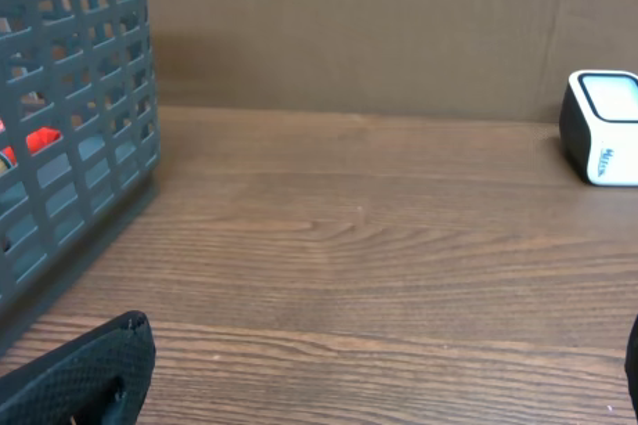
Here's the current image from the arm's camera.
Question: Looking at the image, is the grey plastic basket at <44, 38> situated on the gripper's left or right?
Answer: Left

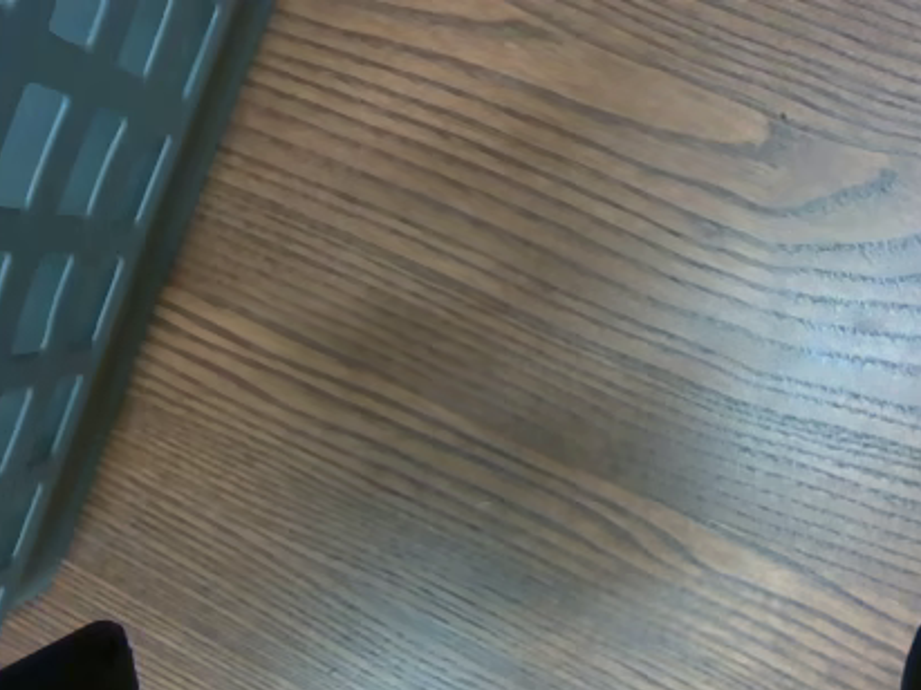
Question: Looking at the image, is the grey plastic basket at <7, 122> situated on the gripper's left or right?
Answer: Left

